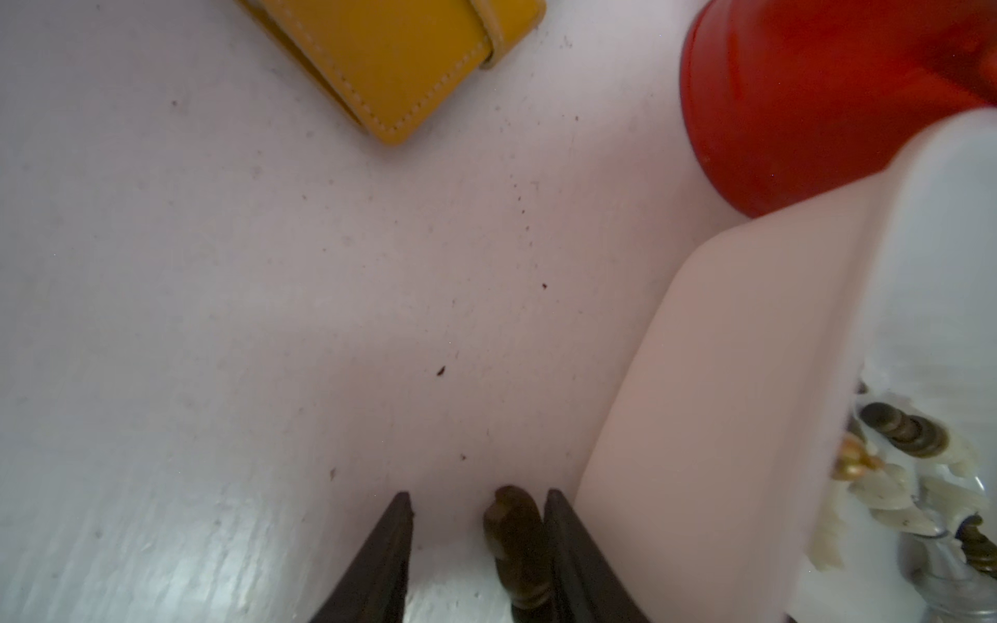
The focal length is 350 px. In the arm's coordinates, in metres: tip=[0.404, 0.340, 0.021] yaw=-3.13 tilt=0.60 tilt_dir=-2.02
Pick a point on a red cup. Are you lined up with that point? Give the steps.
Red cup: at (815, 83)
Going straight down, the gripper lands at: (478, 501)
Error right in the picture ~ 0.086 m
Error up in the picture ~ 0.110 m
Picture right, in the arm's axes = (cos(yaw), sin(yaw)) = (cos(-3.13), sin(-3.13)) = (-1.000, -0.012)
Picture up, in the arm's axes = (-sin(yaw), cos(yaw)) = (0.012, -1.000)
Move = error right * picture right + error up * picture up = 0.086 * (-1.000, -0.012) + 0.110 * (0.012, -1.000) = (-0.085, -0.111) m
Target = tip + move = (0.404, 0.340) + (-0.085, -0.111) = (0.319, 0.229) m
Distance to move = sqrt((-0.085)**2 + (-0.111)**2) = 0.140 m
Lined up (within 0.02 m)? 0.140 >= 0.02, so no
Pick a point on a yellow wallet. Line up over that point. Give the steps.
Yellow wallet: at (389, 55)
Going straight down, the gripper lands at: (478, 501)
Error right in the picture ~ -0.029 m
Error up in the picture ~ 0.109 m
Picture right, in the arm's axes = (cos(yaw), sin(yaw)) = (cos(-3.13), sin(-3.13)) = (-1.000, -0.012)
Picture up, in the arm's axes = (-sin(yaw), cos(yaw)) = (0.012, -1.000)
Move = error right * picture right + error up * picture up = -0.029 * (-1.000, -0.012) + 0.109 * (0.012, -1.000) = (0.030, -0.109) m
Target = tip + move = (0.404, 0.340) + (0.030, -0.109) = (0.434, 0.231) m
Distance to move = sqrt(0.030**2 + (-0.109)**2) = 0.113 m
Lined up to begin with (within 0.02 m)? 0.113 >= 0.02, so no
